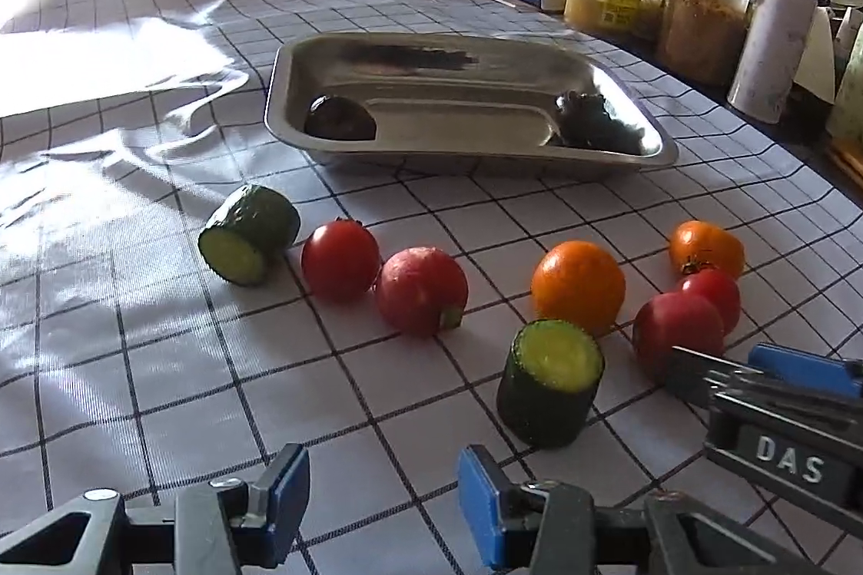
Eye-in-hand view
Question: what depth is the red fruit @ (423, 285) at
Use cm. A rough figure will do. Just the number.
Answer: 21

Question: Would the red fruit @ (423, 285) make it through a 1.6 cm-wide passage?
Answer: Nope.

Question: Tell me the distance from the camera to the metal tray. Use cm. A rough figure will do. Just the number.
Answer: 39

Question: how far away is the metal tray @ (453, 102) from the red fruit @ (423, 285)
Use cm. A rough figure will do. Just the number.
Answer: 24

